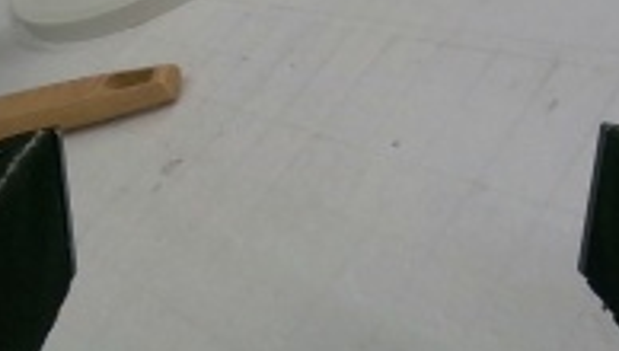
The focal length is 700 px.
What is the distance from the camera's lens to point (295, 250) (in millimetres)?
199

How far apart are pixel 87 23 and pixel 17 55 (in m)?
0.059

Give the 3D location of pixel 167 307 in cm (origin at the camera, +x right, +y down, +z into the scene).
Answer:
(-4.2, 3.9, 20.3)

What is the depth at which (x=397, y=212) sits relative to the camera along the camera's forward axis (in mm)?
194

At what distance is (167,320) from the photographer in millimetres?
200

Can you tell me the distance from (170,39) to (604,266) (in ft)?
0.794

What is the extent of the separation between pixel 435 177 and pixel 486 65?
4.5cm

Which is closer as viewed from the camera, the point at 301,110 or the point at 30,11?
the point at 301,110

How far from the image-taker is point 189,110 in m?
0.265

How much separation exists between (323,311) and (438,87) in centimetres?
8.1

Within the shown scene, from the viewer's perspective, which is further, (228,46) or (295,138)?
(228,46)

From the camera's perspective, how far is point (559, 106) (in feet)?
0.641

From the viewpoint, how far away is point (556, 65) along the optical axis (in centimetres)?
20.6

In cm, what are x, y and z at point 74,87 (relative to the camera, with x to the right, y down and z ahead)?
(-9.7, -3.6, 27.8)

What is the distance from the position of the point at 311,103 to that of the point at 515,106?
69 millimetres

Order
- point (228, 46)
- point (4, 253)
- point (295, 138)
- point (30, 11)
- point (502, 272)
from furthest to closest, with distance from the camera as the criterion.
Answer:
point (30, 11), point (228, 46), point (295, 138), point (502, 272), point (4, 253)

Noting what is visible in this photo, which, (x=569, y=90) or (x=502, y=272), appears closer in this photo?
(x=502, y=272)

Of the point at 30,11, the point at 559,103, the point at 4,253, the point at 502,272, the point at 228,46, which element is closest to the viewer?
the point at 4,253

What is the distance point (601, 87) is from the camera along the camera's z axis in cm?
19.4

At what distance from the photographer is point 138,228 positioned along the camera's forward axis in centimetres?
23.2

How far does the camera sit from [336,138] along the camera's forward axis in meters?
0.222

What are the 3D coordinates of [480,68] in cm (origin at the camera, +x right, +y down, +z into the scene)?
(5.2, -3.3, 21.7)

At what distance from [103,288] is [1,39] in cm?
23.6
